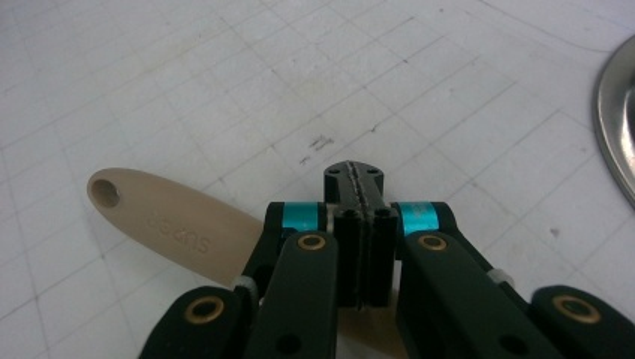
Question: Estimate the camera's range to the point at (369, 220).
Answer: 72mm

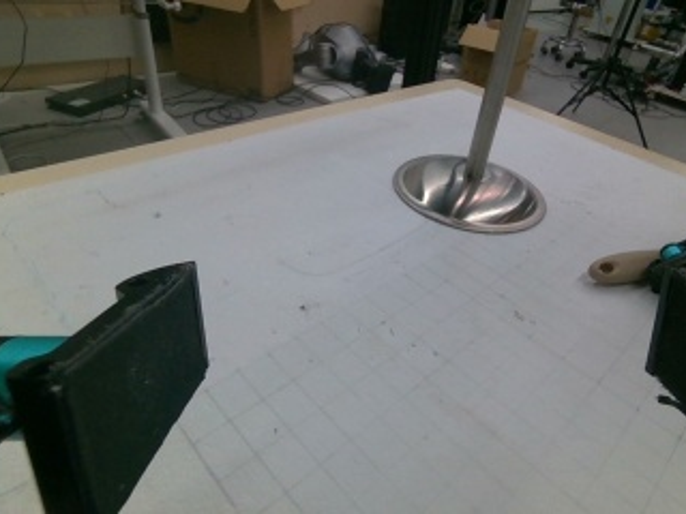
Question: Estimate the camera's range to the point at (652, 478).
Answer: 224mm

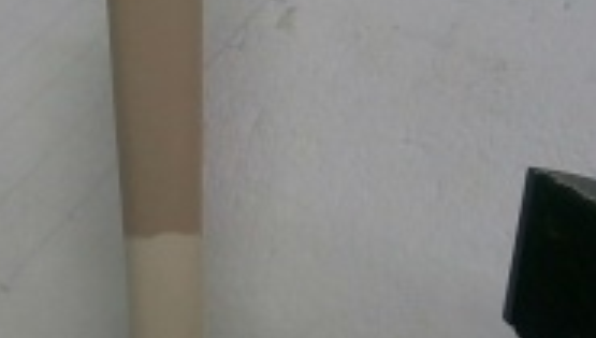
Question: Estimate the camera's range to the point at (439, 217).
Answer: 164mm

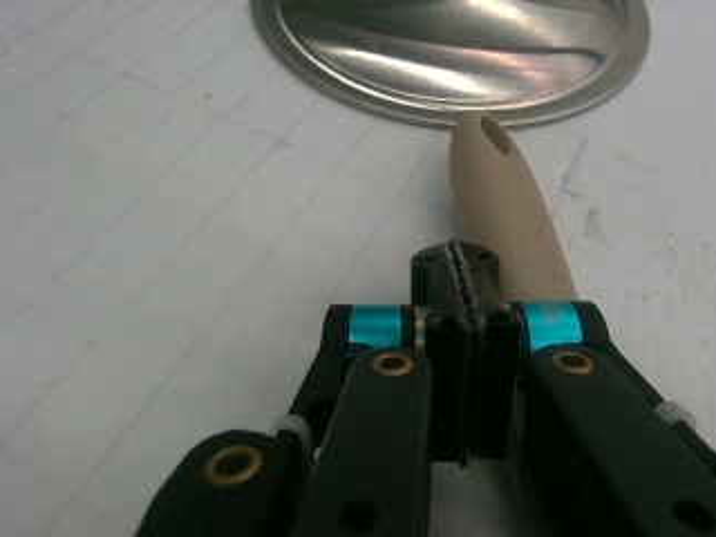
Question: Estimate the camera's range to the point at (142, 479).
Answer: 96mm

